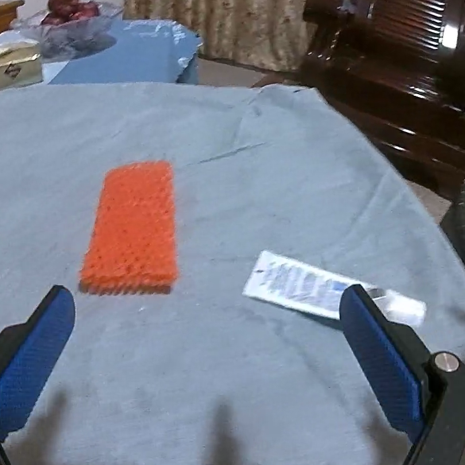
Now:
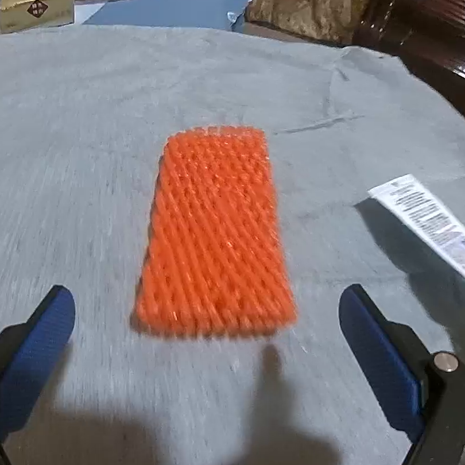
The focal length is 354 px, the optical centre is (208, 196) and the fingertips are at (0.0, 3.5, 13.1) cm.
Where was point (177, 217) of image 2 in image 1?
[107, 224]
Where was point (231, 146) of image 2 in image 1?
[146, 175]
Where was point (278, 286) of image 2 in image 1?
[167, 260]
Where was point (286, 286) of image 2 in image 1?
[173, 260]
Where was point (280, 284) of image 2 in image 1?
[169, 259]
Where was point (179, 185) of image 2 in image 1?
[110, 203]
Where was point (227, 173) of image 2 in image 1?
[142, 194]
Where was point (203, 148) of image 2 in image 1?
[128, 178]
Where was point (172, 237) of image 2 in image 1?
[103, 236]
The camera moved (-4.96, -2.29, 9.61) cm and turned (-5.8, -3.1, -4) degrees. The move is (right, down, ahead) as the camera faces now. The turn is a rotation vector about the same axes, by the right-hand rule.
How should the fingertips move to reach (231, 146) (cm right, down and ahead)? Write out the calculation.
Same point in image 1: (146, 175)
Lens distortion: small
Corrected for the turn = (146, 175) rotated by (5.8, 3.1, 4) degrees = (168, 135)
Parallax in x = 168 - 231 = -63 px
Pixels from centre = 168 - 208 = -40 px
Depth = (focal length × move right - pixels from centre × move ahead) / parallax = (354 × (-4.96) - (-40) × 9.61) / (-63) = (-1755.84 - (-384.4)) / (-63) = -1371.44 / (-63) = 21.8 cm
Right of the camera = (x - centre x) × depth / focal length = (231 - 208) × 21.8 / 354 = 1.4 cm
Down from the camera = (y - centre y) × depth / focal length = (146 - 196) × 21.8 / 354 = -3.1 cm
Offset = (right, down, depth) - fingertips = (1.4, -3.1, 21.8) - (0.0, 3.5, 13.1) = (1.4, -6.6, 8.7) cm
Would closing now pinch that exact spot? no
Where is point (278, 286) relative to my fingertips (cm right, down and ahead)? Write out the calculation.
Same point in image 1: (167, 260)
Lens distortion: small
Corrected for the turn = (167, 260) rotated by (5.8, 3.1, 4) degrees = (184, 221)
Parallax in x = 184 - 278 = -94 px
Pixels from centre = 184 - 208 = -24 px
Depth = (focal length × move right - pixels from centre × move ahead) / parallax = (354 × (-4.96) - (-24) × 9.61) / (-94) = (-1755.84 - (-230.64)) / (-94) = -1525.2 / (-94) = 16.2 cm
Right of the camera ≈ 3.4 cm
Down from the camera ≈ 4.3 cm
Offset = (right, down, depth) - fingertips = (3.4, 4.3, 16.2) - (0.0, 3.5, 13.1) = (3.4, 0.8, 3.1) cm
Would closing now pinch that exact spot? no
